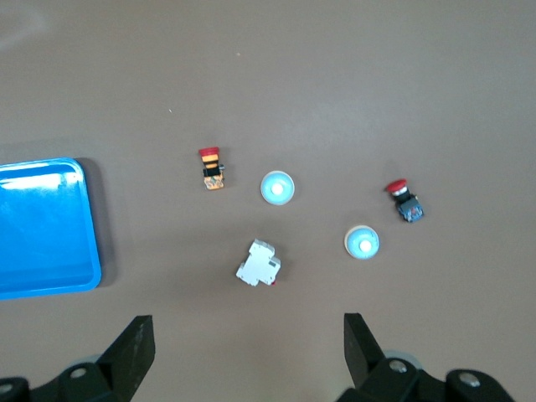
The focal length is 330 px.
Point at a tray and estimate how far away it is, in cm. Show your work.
Location: (48, 257)
Edge pixels: (37, 161), (51, 294)
Size in the image = √((51 - 37)² + (294 - 161)²) = 134 px
True size ≈ 26.3 cm
Distance from the camera = focal length × true size / size in the image = 330 × 26.3 / 134 = 64.8 cm
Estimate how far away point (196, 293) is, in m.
0.659
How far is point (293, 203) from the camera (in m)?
0.631
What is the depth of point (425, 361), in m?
0.654
